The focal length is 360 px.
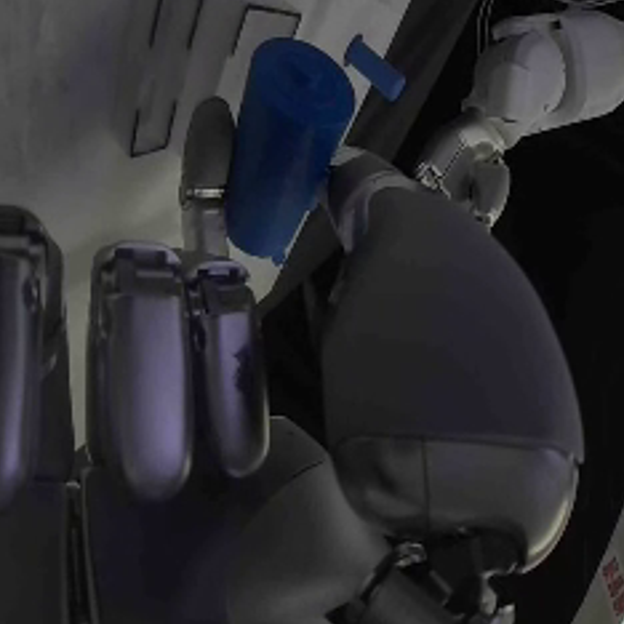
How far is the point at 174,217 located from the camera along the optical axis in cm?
18.9

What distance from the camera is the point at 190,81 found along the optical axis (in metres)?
0.118

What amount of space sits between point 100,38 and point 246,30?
0.057 meters

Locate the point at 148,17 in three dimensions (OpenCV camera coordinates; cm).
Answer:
(-5.2, -7.4, 8.9)

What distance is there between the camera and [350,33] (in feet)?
0.690

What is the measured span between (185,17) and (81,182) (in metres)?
0.069

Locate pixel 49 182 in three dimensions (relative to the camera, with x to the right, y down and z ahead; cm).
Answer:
(-9.8, -3.5, 10.7)

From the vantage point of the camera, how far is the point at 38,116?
0.286 ft

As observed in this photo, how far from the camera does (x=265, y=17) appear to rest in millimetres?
120

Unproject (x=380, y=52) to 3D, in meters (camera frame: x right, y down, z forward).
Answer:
(0.066, -0.182, 0.283)

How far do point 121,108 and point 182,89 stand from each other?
2.5cm

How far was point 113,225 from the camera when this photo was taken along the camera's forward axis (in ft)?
0.501

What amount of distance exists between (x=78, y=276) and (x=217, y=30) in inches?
4.53

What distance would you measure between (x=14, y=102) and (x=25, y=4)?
0.027 meters

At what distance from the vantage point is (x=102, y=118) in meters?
0.110

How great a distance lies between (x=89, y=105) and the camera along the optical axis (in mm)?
102

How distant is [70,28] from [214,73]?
0.059 meters

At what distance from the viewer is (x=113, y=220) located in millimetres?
151
